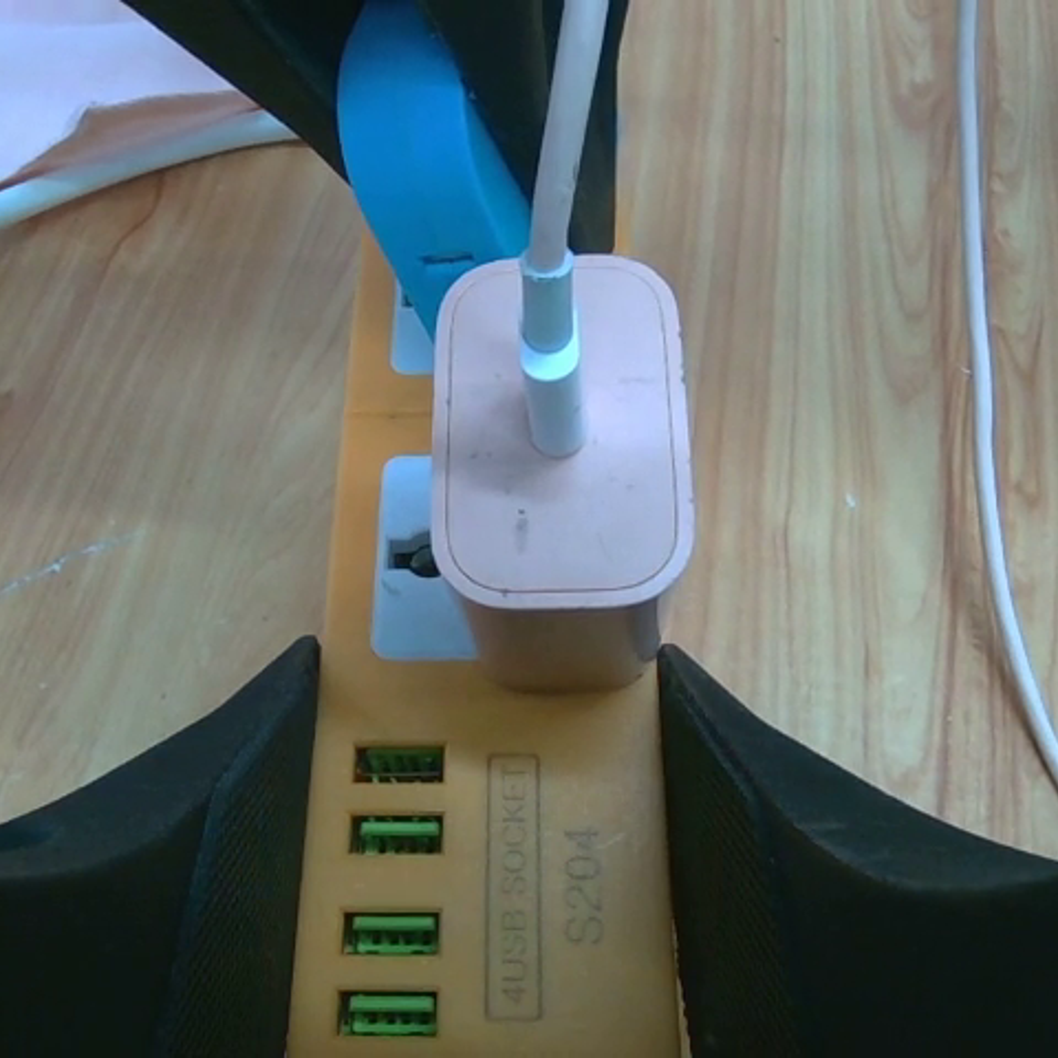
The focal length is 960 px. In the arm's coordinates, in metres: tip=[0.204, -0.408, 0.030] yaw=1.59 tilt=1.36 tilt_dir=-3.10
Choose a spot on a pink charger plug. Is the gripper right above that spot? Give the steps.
Pink charger plug: at (558, 530)
Where the gripper would land: (497, 656)
Gap right in the image: about 0.012 m
Gap up in the image: about -0.007 m (as if seen from straight overhead; perspective puts the point's pixel above the landing spot)
Image right, in the arm's axes = (cos(yaw), sin(yaw)) = (cos(1.59), sin(1.59)) = (-0.019, 1.000)
Image up, in the arm's axes = (-sin(yaw), cos(yaw)) = (-1.000, -0.019)
Move = gap right * image right + gap up * image up = 0.012 * (-0.019, 1.000) + (-0.007) * (-1.000, -0.019) = (0.007, 0.012) m
Goal = tip + move = (0.204, -0.408) + (0.007, 0.012) = (0.211, -0.396) m
Length of the move = sqrt(0.007^2 + 0.012^2) = 0.014 m
Lined up (within 0.02 m)? 0.014 < 0.02, so yes
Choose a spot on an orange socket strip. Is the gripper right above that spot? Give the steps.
Orange socket strip: at (545, 979)
Where the gripper would land: (497, 656)
Gap right in the image: about 0.008 m
Gap up in the image: about -0.047 m
Image right, in the arm's axes = (cos(yaw), sin(yaw)) = (cos(1.59), sin(1.59)) = (-0.019, 1.000)
Image up, in the arm's axes = (-sin(yaw), cos(yaw)) = (-1.000, -0.019)
Move = gap right * image right + gap up * image up = 0.008 * (-0.019, 1.000) + (-0.047) * (-1.000, -0.019) = (0.047, 0.009) m
Goal = tip + move = (0.204, -0.408) + (0.047, 0.009) = (0.251, -0.399) m
Length of the move = sqrt(0.047^2 + 0.009^2) = 0.048 m
Lined up (within 0.02 m)? 0.048 >= 0.02, so no
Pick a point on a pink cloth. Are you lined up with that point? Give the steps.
Pink cloth: at (54, 82)
Where the gripper would land: (497, 656)
Gap right in the image: about -0.117 m
Gap up in the image: about 0.155 m
Image right, in the arm's axes = (cos(yaw), sin(yaw)) = (cos(1.59), sin(1.59)) = (-0.019, 1.000)
Image up, in the arm's axes = (-sin(yaw), cos(yaw)) = (-1.000, -0.019)
Move = gap right * image right + gap up * image up = -0.117 * (-0.019, 1.000) + 0.155 * (-1.000, -0.019) = (-0.153, -0.120) m
Goal = tip + move = (0.204, -0.408) + (-0.153, -0.120) = (0.051, -0.528) m
Length of the move = sqrt((-0.153)^2 + (-0.120)^2) = 0.194 m
Lined up (within 0.02 m)? 0.194 >= 0.02, so no
